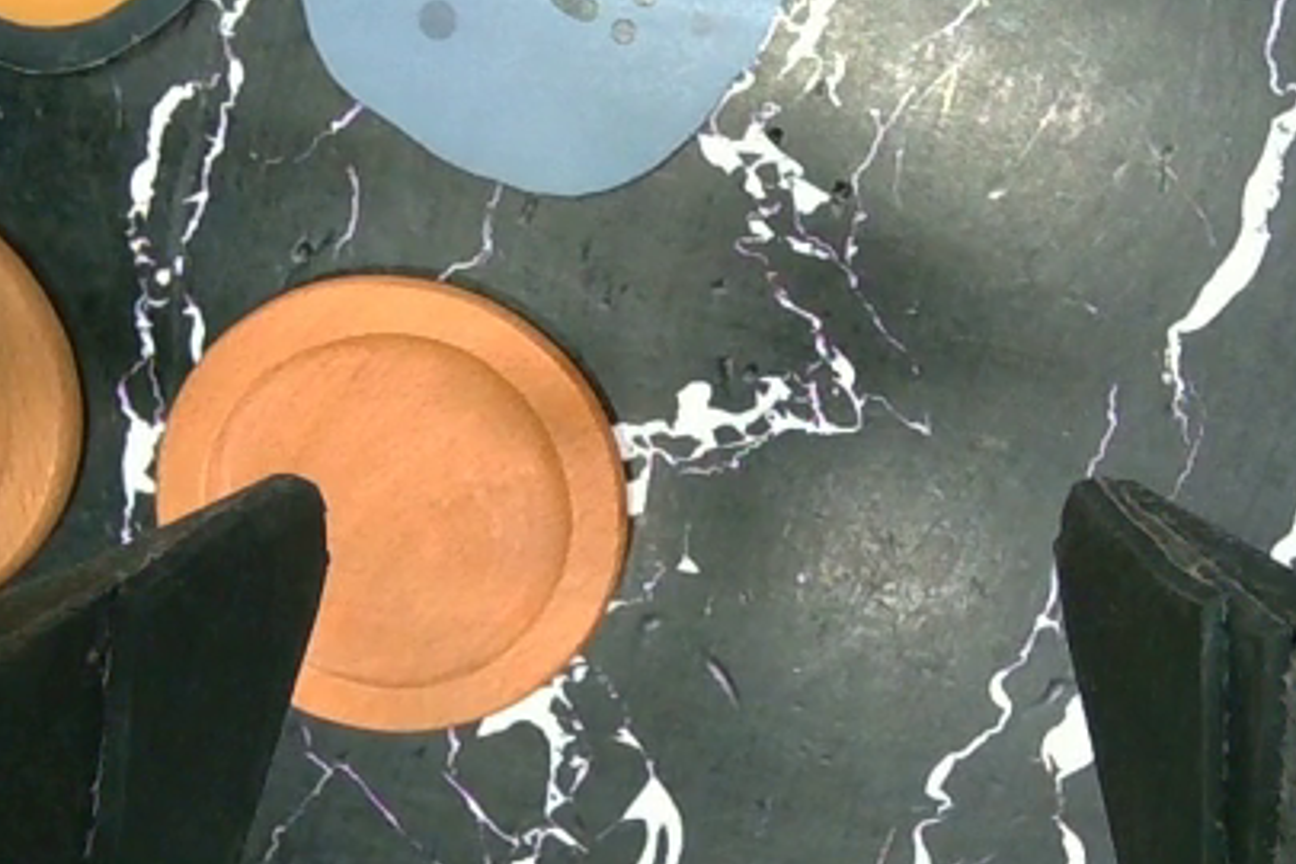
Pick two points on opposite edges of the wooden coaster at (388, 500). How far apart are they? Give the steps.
Physical span ≈ 8.9 cm
Edge pixels: (268, 303), (544, 684)
Apparent span = √((544 - 268)² + (684 - 303)²) = 470 px
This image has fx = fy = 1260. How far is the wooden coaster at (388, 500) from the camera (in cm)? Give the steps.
Distance from the camera = focal length × physical span / apparent span = 1260 × 8.9 / 470 = 23.9 cm
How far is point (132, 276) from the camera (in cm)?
23.9
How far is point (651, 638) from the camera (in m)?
0.25
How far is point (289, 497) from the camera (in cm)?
13.8
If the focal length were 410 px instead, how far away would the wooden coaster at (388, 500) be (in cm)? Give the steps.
Distance from the camera = focal length × physical span / apparent span = 410 × 8.9 / 470 = 7.8 cm
